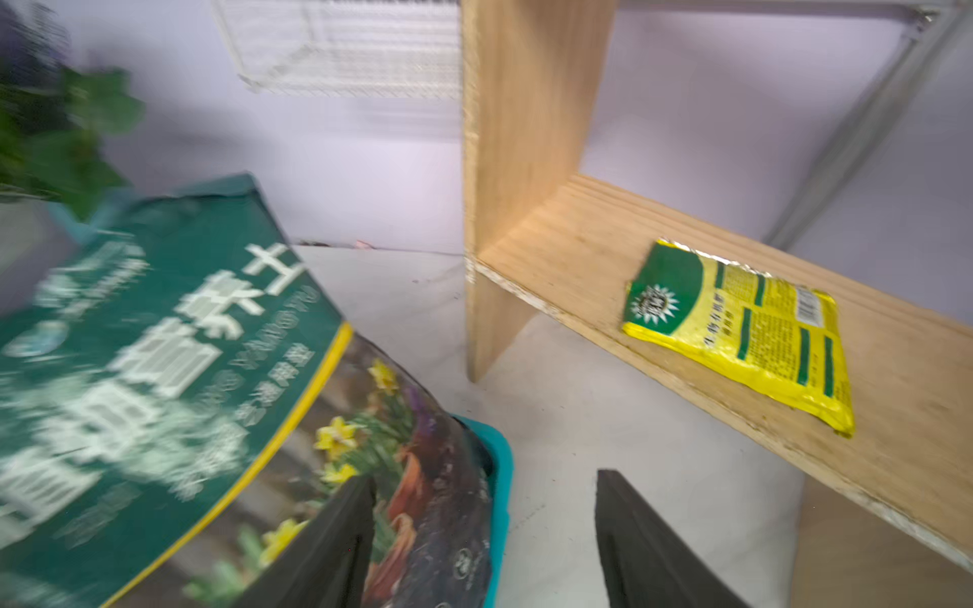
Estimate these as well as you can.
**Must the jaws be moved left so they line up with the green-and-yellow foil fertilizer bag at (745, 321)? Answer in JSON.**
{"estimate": false}

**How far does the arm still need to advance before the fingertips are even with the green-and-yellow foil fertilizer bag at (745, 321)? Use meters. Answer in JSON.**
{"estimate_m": 0.148}

